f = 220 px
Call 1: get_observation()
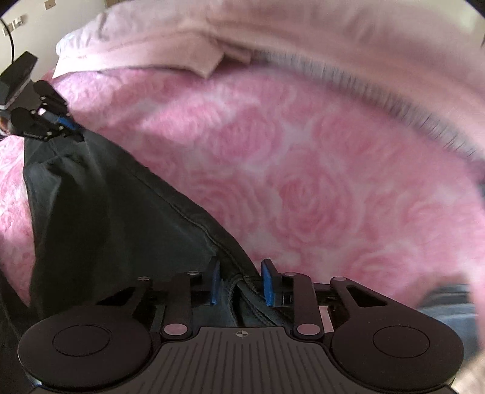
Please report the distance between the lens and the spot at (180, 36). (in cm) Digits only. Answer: 34.6
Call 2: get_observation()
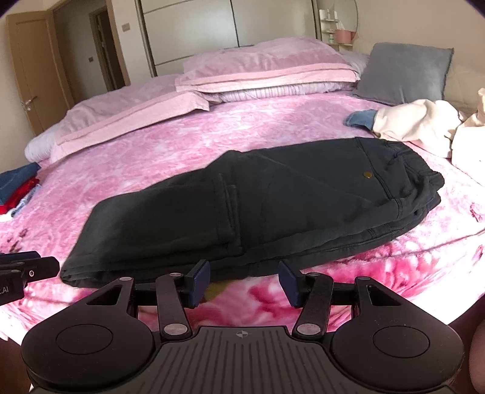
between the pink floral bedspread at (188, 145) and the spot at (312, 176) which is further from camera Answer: pink floral bedspread at (188, 145)
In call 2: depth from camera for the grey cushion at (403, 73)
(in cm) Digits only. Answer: 57.4
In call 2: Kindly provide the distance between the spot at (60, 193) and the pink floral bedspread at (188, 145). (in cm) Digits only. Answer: 43.4
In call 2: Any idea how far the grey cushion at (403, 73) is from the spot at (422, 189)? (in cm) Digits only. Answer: 69.9
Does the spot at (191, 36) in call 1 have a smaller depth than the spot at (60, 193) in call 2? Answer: Yes
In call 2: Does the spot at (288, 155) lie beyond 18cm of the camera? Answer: Yes
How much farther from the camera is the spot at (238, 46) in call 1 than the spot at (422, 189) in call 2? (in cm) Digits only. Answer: 14.4
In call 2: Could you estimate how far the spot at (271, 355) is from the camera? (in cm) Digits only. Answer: 4.8
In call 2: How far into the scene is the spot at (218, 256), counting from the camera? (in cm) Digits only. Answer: 25.4
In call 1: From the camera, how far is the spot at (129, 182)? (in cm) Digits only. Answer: 23.3
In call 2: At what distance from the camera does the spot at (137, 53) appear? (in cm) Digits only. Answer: 168.0
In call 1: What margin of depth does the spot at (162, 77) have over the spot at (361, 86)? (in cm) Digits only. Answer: 10.8
